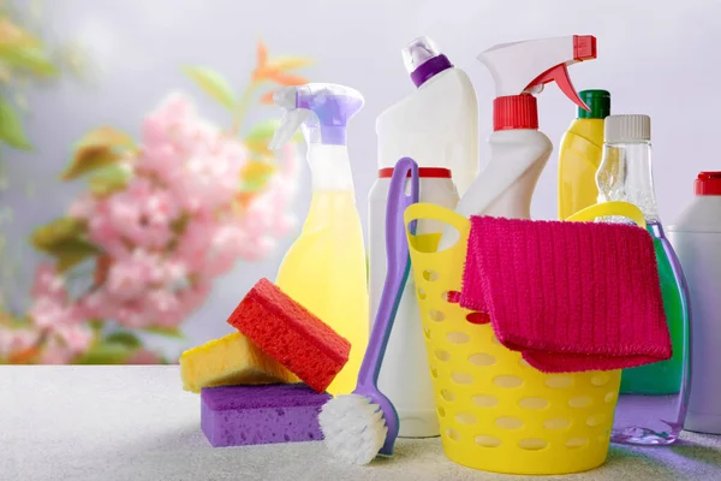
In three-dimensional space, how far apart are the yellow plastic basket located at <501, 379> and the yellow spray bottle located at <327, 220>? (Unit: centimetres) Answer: 29.9 centimeters
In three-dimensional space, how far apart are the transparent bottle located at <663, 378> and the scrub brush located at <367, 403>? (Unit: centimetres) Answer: 25.1 centimeters
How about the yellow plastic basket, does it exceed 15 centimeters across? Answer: yep
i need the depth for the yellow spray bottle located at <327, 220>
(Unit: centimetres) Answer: 116.9 centimeters
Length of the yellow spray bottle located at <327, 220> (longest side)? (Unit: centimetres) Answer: 28.5 centimeters
